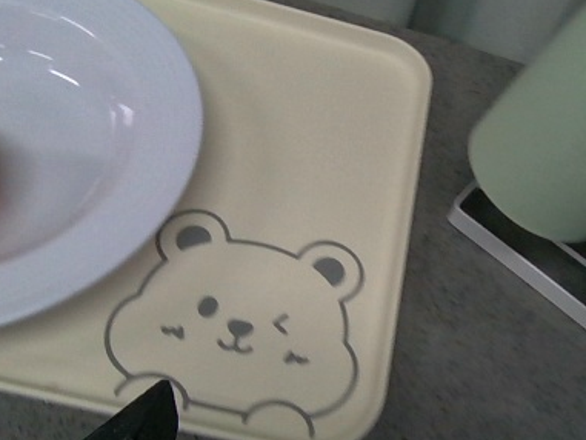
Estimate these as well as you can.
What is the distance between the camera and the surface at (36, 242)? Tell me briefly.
29.7cm from the camera.
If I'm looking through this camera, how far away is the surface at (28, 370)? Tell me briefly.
Estimated at 26.9cm.
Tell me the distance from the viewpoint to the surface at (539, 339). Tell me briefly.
It's 30.9cm away.
